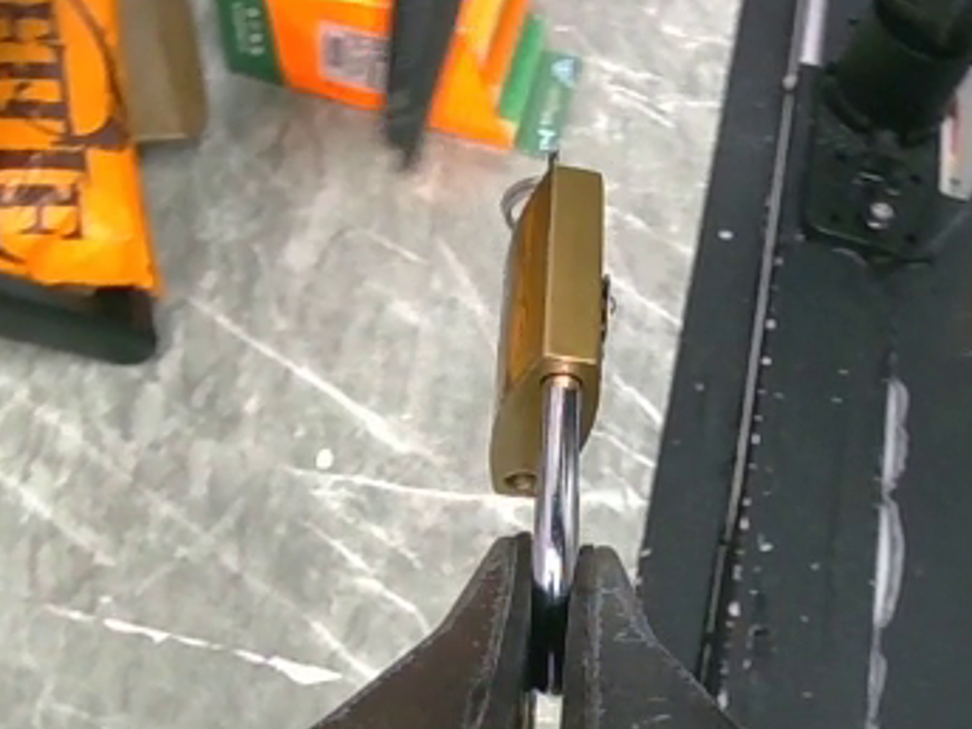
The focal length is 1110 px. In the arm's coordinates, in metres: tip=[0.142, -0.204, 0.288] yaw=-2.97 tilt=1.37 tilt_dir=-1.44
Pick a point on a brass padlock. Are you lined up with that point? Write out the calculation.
Brass padlock: at (552, 306)
Spot straight below the gripper: (565, 570)
Gap right in the image ≈ -0.006 m
Gap up in the image ≈ 0.023 m
Image right, in the arm's axes = (cos(yaw), sin(yaw)) = (cos(-2.97), sin(-2.97)) = (-0.985, -0.171)
Image up, in the arm's axes = (-sin(yaw), cos(yaw)) = (0.171, -0.985)
Move = gap right × image right + gap up × image up = -0.006 × (-0.985, -0.171) + 0.023 × (0.171, -0.985) = (0.010, -0.022) m
New position = tip + move = (0.142, -0.204) + (0.010, -0.022) = (0.152, -0.226) m
Length of the move = √(0.010² + (-0.022)²) = 0.024 m
Lined up (within 0.02 m)? 0.024 ≥ 0.02, so no
